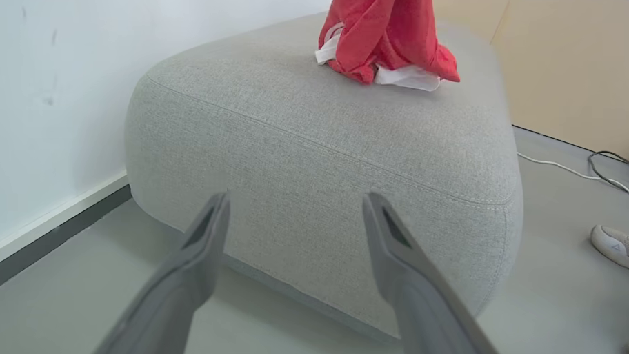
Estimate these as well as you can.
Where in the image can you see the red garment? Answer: <383, 19>
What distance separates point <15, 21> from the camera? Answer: It's 37.5 cm away.
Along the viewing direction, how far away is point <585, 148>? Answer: I'd say 126.6 cm.
